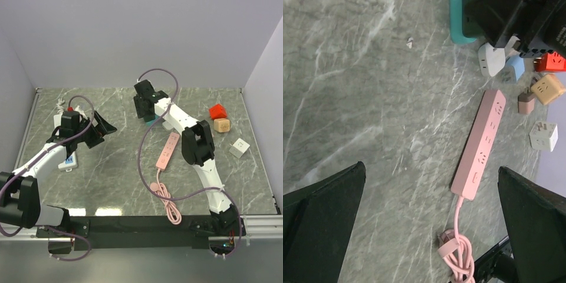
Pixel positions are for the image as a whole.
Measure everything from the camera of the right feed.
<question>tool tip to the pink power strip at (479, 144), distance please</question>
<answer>Around 25.4 centimetres.</answer>
